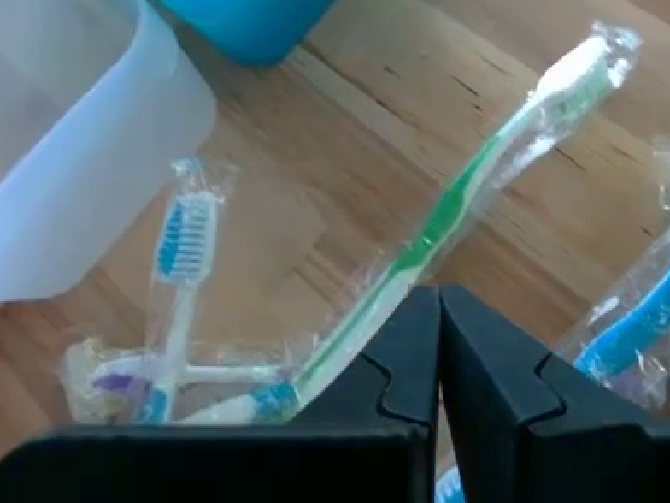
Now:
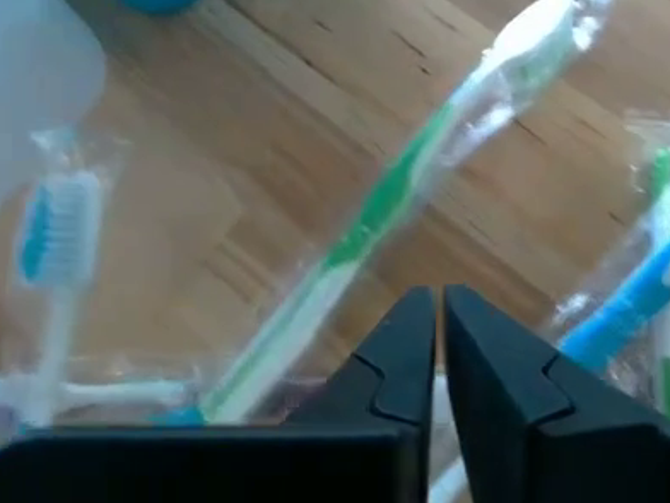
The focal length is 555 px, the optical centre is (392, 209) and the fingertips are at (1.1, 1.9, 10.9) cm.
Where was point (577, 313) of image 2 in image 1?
[610, 314]
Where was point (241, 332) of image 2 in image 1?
[323, 325]
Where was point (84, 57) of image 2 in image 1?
[201, 103]
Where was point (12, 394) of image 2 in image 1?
[146, 369]
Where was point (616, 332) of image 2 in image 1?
[645, 331]
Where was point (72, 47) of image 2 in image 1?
[195, 95]
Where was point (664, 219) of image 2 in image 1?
out of view
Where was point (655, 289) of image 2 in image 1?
out of view
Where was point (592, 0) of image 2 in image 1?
[620, 45]
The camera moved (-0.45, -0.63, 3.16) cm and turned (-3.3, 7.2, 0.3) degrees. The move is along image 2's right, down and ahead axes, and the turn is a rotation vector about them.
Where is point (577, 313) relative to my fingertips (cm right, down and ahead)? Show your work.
Match in image 1: (610, 314)
Lens distortion: small
With the camera's turn undone = (610, 314) rotated by (3.3, -7.2, -0.3) degrees = (532, 277)
Parallax in x = 532 - 577 = -45 px
Pixels from centre = 532 - 392 = 140 px
Depth = (focal length * move right - pixels from centre * move ahead) / parallax = (555 * (-0.45) - 140 * 3.16) / (-45) = (-249.75 - 442.4) / (-45) = -692.15 / (-45) = 15.4 cm
Right of the camera = (x - centre x) * depth / focal length = (577 - 392) * 15.4 / 555 = 5.1 cm
Down from the camera = (y - centre y) * depth / focal length = (313 - 209) * 15.4 / 555 = 2.9 cm
Offset = (right, down, depth) - fingertips = (5.1, 2.9, 15.4) - (1.1, 1.9, 10.9) = (4.0, 1.0, 4.5) cm
Would the fingertips close on that exact spot? no
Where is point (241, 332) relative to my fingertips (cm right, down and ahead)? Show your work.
Match in image 1: (323, 325)
Lens distortion: small
With the camera's turn undone = (323, 325) rotated by (3.3, -7.2, -0.3) degrees = (252, 295)
Parallax in y = 295 - 332 = -37 px
Pixels from centre = 295 - 209 = 86 px
Depth = (focal length * move down - pixels from centre * move ahead) / parallax = (555 * (-0.63) - 86 * 3.16) / (-37) = (-349.65 - 271.76) / (-37) = -621.41 / (-37) = 16.8 cm
Right of the camera = (x - centre x) * depth / focal length = (241 - 392) * 16.8 / 555 = -4.6 cm
Down from the camera = (y - centre y) * depth / focal length = (332 - 209) * 16.8 / 555 = 3.7 cm
Offset = (right, down, depth) - fingertips = (-4.6, 3.7, 16.8) - (1.1, 1.9, 10.9) = (-5.7, 1.8, 5.9) cm
Would the fingertips close on that exact spot? no
